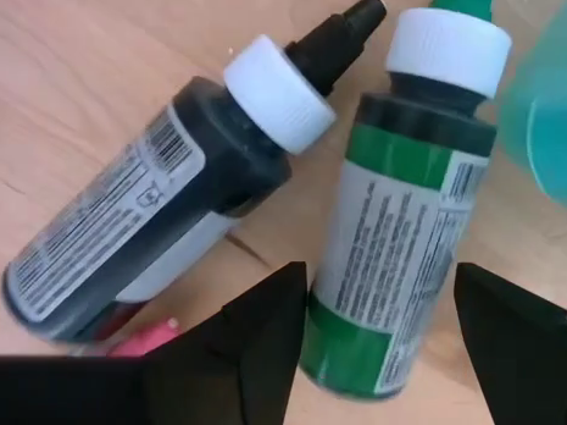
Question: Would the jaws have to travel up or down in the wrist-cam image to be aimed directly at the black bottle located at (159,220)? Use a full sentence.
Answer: In image space, the end effector points at the black bottle located at (159,220) after moving up.

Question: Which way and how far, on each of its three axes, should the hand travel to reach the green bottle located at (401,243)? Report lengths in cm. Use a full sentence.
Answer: To land the fingertips on the green bottle located at (401,243), translate the gripper 0.2 centimeters right, 2.0 centimeters up and 1.8 centimeters back.

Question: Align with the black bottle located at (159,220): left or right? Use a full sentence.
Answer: The side of the gripper that the black bottle located at (159,220) is on is the left.

